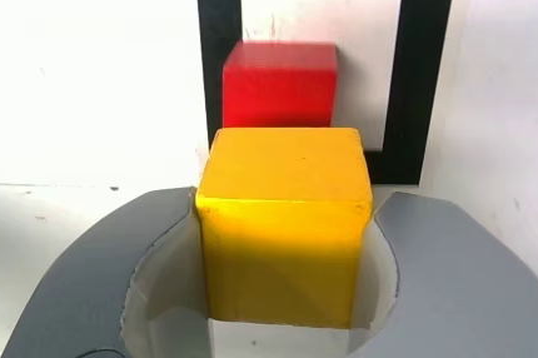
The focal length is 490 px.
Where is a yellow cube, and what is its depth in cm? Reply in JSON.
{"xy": [287, 244], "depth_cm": 11.0}
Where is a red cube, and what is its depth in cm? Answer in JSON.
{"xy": [278, 84], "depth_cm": 17.1}
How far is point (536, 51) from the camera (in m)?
0.185
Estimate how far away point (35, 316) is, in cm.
8.5
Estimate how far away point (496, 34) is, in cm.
18.4
